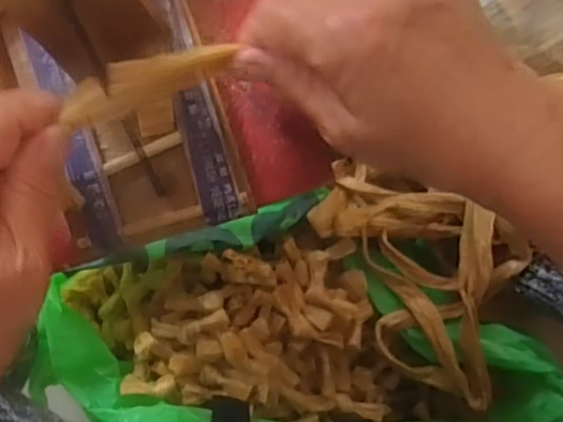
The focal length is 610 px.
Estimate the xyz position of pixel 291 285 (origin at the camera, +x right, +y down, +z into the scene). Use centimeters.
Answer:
(0.6, 7.2, 57.8)

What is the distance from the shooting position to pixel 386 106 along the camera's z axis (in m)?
0.230

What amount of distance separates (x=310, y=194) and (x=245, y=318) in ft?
0.441

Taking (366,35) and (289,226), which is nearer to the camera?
(366,35)

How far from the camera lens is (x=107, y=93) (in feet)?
0.766

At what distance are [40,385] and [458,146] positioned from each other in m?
0.490

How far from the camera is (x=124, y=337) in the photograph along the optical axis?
566 millimetres

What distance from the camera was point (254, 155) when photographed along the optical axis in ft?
0.984

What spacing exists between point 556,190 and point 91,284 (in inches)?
18.41

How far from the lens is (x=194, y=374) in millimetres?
550

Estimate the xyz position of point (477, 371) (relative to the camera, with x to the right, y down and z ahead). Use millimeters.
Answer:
(169, 143, 559)

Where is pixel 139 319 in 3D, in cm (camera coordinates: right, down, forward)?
(-13.8, 10.6, 56.8)

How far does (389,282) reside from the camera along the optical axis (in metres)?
0.590

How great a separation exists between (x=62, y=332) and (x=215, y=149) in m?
0.307

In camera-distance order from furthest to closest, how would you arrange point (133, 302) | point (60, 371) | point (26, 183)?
1. point (133, 302)
2. point (60, 371)
3. point (26, 183)

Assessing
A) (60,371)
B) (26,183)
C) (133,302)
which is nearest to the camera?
(26,183)

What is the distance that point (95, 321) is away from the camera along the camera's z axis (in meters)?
0.597

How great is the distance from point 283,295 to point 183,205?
0.309m

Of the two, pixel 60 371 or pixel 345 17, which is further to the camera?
pixel 60 371

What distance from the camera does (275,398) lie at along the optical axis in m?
0.555

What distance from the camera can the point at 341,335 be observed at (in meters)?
0.578

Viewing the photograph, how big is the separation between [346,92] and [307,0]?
1.42 inches
